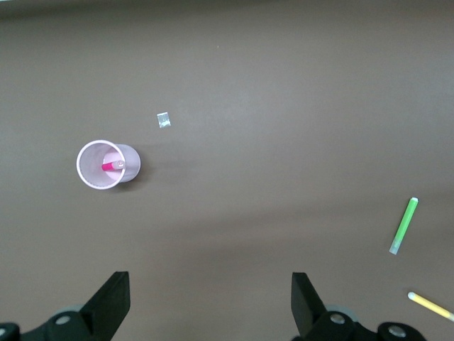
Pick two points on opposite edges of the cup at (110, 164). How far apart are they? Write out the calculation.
True span ≈ 11.9 cm
Edge pixels: (76, 164), (140, 164)
Apparent span = 140 - 76 = 64 px
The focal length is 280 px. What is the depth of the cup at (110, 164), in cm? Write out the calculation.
Distance from the camera = focal length × true span / apparent span = 280 × 11.9 / 64 = 52.1 cm
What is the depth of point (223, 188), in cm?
60.0
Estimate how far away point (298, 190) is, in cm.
60.0
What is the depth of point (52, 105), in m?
0.588
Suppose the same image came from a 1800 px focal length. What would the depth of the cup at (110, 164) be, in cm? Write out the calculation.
Distance from the camera = focal length × true span / apparent span = 1800 × 11.9 / 64 = 334.7 cm
